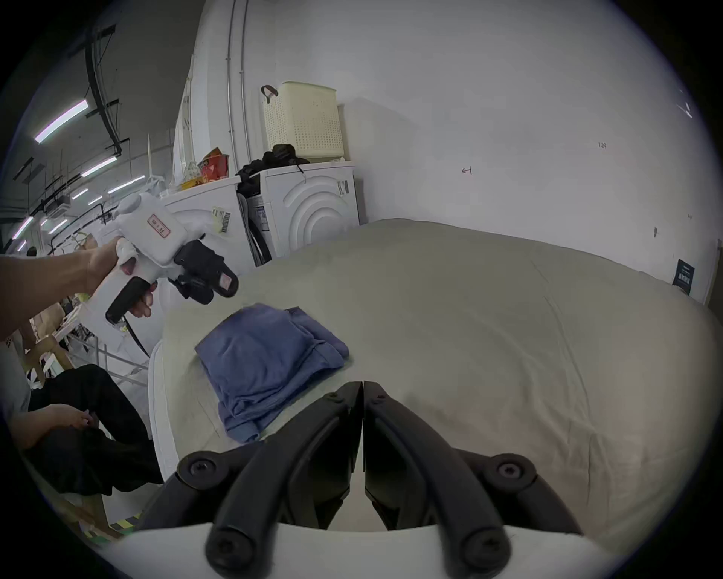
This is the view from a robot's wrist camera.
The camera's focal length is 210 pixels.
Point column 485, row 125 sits 0.632m from the camera.
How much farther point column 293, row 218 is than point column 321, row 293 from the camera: 0.392m.
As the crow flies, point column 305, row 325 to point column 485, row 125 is 1.022m.
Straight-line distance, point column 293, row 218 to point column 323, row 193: 0.209m.
